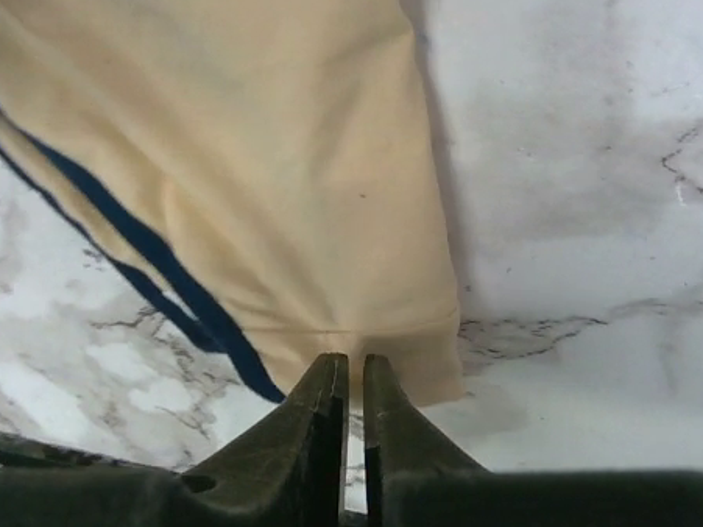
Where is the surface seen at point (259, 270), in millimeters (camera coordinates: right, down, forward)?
(-24, 2, 164)

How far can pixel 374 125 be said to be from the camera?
0.138 metres

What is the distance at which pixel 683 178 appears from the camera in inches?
4.88

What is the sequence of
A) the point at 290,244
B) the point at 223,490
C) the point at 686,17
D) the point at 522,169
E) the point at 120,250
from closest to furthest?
the point at 223,490 < the point at 686,17 < the point at 522,169 < the point at 290,244 < the point at 120,250

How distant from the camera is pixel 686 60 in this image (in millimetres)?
116

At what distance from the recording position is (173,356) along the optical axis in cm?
20.0

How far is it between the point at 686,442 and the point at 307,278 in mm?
105

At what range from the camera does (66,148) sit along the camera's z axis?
0.549 feet

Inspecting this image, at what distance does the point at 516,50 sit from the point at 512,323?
0.065 metres

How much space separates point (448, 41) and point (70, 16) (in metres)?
0.093

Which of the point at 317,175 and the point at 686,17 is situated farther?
the point at 317,175

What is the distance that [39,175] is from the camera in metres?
0.179

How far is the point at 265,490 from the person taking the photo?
6.9 cm

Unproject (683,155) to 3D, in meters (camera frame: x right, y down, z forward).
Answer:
(0.068, -0.022, 0.122)

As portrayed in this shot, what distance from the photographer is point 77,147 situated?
16.6cm

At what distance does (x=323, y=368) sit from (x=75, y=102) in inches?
3.83

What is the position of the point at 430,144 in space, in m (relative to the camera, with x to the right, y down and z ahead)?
(0.018, -0.027, 0.137)

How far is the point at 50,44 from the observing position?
158 mm

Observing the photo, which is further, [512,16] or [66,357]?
[66,357]

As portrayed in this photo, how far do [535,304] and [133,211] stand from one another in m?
0.109

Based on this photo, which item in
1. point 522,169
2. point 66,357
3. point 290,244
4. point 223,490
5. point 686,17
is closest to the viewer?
point 223,490

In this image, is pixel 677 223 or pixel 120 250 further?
pixel 120 250

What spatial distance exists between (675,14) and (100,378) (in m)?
0.202
